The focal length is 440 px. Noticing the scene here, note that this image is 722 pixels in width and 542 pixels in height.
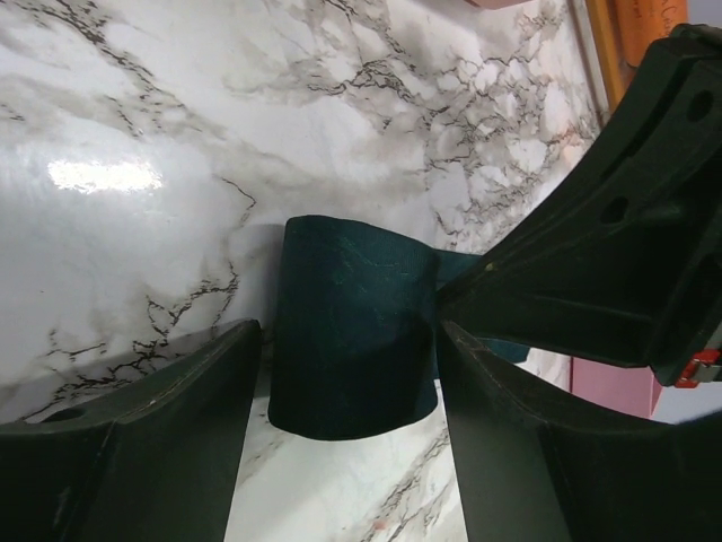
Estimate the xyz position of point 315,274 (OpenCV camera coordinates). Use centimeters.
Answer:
(-1.5, 0.0, 13.6)

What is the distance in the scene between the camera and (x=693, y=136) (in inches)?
4.40

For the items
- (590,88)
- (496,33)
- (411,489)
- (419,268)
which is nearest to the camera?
(419,268)

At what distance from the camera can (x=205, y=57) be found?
0.440 ft

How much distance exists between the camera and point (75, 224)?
11.1cm

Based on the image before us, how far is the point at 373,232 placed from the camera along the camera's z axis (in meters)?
0.138

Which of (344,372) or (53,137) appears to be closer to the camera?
(53,137)

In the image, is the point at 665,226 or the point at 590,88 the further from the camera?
the point at 590,88

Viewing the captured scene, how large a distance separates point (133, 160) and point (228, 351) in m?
0.059

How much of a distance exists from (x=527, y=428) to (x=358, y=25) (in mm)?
176

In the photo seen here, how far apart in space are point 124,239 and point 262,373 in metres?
0.066

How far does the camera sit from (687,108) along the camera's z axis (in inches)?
4.53

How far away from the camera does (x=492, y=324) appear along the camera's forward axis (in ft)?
0.560

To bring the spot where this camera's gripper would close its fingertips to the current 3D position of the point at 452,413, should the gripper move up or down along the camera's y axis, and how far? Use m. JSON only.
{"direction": "down", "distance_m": 0.020}

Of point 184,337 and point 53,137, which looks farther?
point 184,337

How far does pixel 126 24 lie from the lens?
0.117 meters

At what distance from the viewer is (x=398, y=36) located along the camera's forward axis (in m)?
0.205

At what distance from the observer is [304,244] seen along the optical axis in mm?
137

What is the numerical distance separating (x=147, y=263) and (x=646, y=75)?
0.159 m

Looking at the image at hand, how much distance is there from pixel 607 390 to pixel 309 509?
0.369 meters

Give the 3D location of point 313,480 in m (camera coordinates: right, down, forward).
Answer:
(-0.021, 0.085, 0.182)

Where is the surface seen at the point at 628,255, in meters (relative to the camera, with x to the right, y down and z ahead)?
(0.087, -0.007, 0.145)

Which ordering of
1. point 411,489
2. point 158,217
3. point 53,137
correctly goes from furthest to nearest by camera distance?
point 411,489 > point 158,217 > point 53,137

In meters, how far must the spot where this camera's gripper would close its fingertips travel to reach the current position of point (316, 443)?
0.062

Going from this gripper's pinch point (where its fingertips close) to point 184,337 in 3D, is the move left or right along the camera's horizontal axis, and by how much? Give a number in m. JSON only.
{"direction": "left", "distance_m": 0.049}

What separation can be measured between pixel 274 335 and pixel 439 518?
18.9 cm

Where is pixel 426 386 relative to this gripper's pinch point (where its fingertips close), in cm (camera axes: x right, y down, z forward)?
(2.9, 2.1, 0.9)
